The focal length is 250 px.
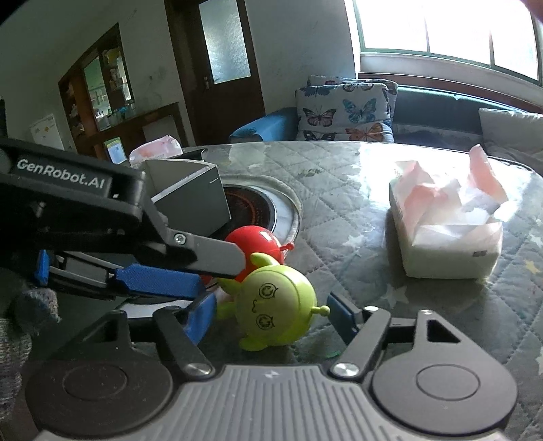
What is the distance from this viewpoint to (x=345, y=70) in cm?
150.0

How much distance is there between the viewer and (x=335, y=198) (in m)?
0.294

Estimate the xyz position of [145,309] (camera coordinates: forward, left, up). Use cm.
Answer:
(19.8, 11.3, -6.7)

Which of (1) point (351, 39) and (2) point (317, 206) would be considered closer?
(2) point (317, 206)

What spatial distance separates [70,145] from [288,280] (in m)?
4.944

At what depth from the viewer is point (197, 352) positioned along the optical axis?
0.063 metres

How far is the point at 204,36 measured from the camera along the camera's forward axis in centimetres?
192.1

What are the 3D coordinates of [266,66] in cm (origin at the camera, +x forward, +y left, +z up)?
(170.2, 4.5, 134.8)

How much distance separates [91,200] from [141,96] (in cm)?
312.1

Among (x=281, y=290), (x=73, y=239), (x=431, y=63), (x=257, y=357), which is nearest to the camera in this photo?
(x=73, y=239)

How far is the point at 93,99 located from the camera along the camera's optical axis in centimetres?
293.6

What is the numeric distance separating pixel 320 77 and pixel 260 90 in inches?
23.28

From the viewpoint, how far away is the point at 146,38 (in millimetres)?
1833

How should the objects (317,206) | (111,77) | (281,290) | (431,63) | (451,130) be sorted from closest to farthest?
(281,290) < (317,206) < (451,130) < (431,63) < (111,77)

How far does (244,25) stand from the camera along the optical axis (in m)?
1.524

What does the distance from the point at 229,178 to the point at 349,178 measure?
0.190 m

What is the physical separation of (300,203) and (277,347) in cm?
18.6

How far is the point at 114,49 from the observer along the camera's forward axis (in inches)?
82.49

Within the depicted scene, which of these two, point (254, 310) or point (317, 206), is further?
point (317, 206)

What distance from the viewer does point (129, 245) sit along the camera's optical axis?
90 millimetres

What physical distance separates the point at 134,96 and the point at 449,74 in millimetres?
3351

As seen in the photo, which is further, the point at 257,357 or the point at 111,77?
the point at 111,77

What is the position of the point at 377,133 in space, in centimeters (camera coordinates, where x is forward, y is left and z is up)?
(127.4, -60.8, 58.3)
